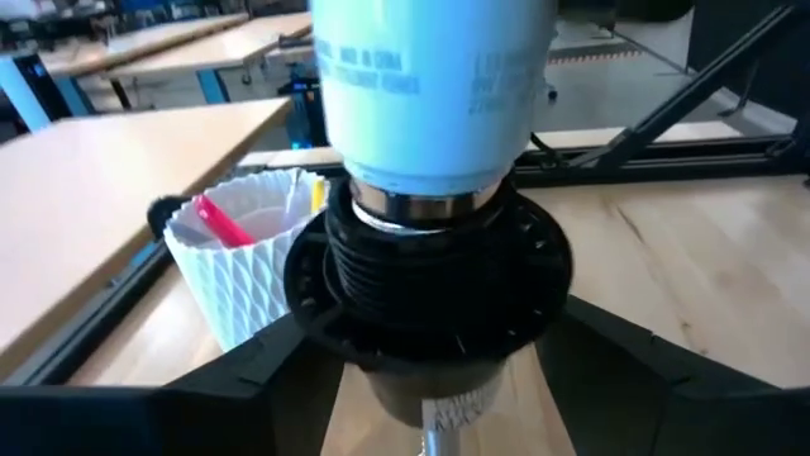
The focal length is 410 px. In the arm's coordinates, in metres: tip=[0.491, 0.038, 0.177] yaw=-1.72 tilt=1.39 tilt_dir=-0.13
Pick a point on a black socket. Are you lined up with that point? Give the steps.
Black socket: at (430, 285)
Going straight down, the gripper lands: below the picture
Offset right in the picture ~ -0.002 m
Offset up in the picture ~ -0.027 m (measured parallel to the ground, though from here the point appears above the landing spot)
Picture right, in the arm's axes = (cos(yaw), sin(yaw)) = (cos(-1.72), sin(-1.72)) = (-0.149, -0.989)
Picture up, in the arm's axes = (-sin(yaw), cos(yaw)) = (0.989, -0.149)
Move = offset right * picture right + offset up * picture up = -0.002 * (-0.149, -0.989) + (-0.027) * (0.989, -0.149) = (-0.026, 0.006) m
Goal = tip + move = (0.491, 0.038) + (-0.026, 0.006) = (0.465, 0.044) m
Distance to move = sqrt((-0.026)**2 + 0.006**2) = 0.027 m
Lined up (within 0.02 m)? 0.027 >= 0.02, so no
